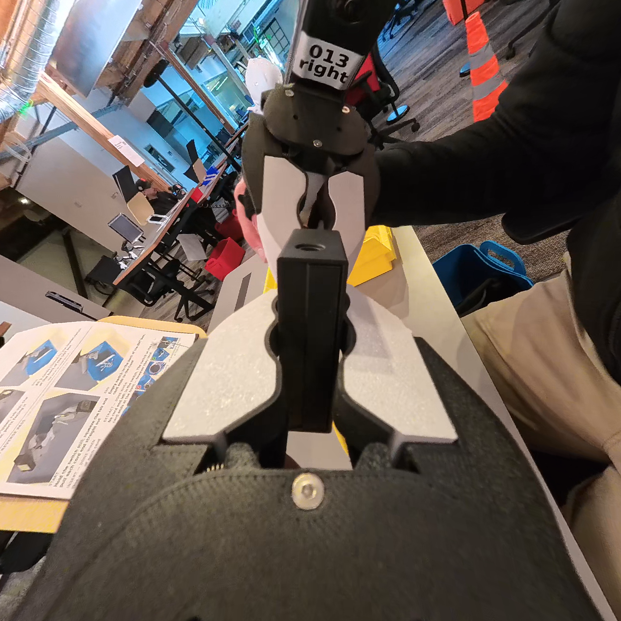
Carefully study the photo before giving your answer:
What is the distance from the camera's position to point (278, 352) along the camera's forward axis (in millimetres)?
103

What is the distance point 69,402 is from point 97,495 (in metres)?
0.53

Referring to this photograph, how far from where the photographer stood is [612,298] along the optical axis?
0.24 metres

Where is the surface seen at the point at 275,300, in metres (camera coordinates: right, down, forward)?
(-0.015, -0.004, 0.114)

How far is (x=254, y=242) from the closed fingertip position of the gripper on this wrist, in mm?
84

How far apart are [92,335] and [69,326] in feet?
0.21

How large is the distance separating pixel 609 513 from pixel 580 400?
4.03 inches

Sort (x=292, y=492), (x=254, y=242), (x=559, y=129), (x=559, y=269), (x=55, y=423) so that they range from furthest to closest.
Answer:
(x=559, y=269)
(x=55, y=423)
(x=559, y=129)
(x=254, y=242)
(x=292, y=492)

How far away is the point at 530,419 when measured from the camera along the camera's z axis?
1.104 ft

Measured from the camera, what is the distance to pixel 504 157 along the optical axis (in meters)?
0.29

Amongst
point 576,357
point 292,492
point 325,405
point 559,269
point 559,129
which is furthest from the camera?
point 559,269

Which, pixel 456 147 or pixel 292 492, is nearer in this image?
pixel 292 492

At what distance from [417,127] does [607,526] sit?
9.167ft

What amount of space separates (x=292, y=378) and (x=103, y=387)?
500 mm

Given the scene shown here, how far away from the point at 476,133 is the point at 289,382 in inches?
13.82

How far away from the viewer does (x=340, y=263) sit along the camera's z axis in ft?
0.28

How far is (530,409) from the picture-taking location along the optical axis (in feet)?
1.09

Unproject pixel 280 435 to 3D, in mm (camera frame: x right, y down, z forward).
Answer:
(-42, 176, 367)

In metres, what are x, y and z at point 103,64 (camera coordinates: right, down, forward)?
(-2.637, -3.136, 3.322)

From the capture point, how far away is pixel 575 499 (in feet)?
0.94

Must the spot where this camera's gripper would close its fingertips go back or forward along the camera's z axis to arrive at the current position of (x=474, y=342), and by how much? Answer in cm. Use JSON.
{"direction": "forward", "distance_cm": 26.5}

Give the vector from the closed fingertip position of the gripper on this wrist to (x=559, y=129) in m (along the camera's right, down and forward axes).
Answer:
(0.248, -0.170, 0.117)

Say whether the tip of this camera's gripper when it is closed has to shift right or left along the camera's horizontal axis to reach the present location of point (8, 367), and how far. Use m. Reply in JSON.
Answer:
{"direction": "left", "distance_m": 0.563}

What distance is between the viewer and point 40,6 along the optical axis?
2.52m

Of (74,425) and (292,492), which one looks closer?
(292,492)

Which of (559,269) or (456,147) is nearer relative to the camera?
(456,147)

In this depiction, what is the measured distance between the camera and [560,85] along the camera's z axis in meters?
0.24
